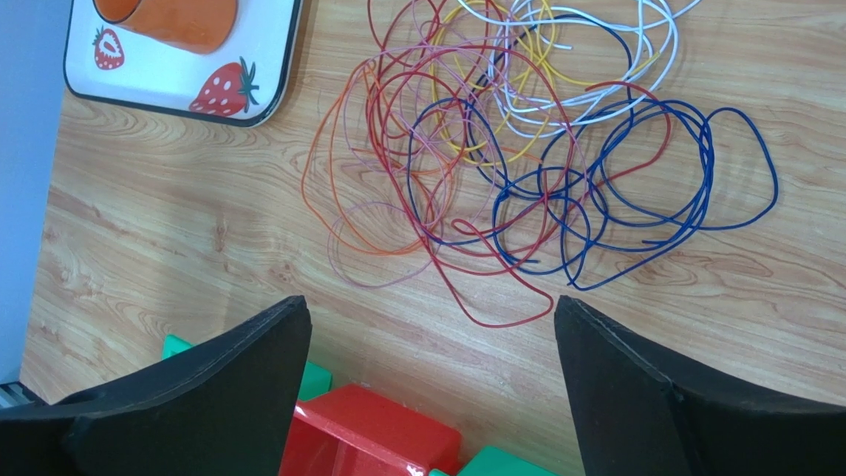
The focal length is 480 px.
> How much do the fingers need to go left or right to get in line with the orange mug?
Around 8.5 inches left.
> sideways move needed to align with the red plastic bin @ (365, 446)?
About 1.6 inches left.
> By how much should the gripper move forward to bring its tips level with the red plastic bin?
Still 0.4 inches.
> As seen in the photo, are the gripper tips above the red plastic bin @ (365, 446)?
Yes.
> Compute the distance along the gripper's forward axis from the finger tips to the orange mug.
The orange mug is 13.1 inches ahead.
